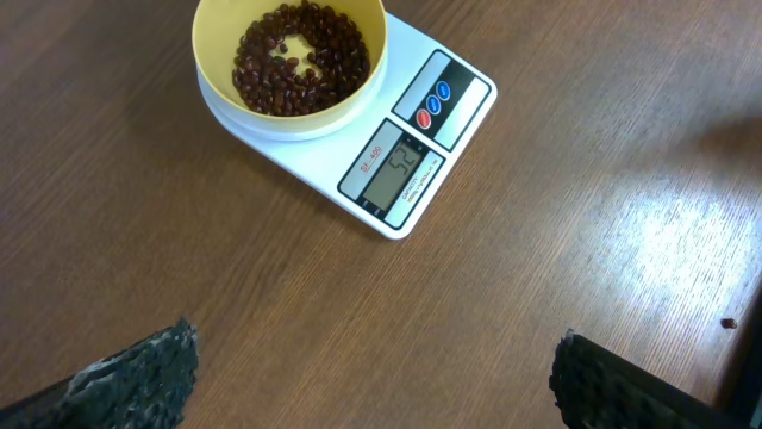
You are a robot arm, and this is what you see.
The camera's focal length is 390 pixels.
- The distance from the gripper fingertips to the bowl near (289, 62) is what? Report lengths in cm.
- About 24.0cm
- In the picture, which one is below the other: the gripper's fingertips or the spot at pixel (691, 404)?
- The spot at pixel (691, 404)
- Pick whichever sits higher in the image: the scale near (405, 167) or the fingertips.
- The scale near (405, 167)
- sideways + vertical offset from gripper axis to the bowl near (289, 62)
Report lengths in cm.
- 6.6cm left / 4.9cm up
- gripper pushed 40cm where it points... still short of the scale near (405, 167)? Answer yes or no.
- No
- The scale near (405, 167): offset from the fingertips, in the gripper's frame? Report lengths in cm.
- 1.8cm right / 2.3cm down / 20.5cm forward
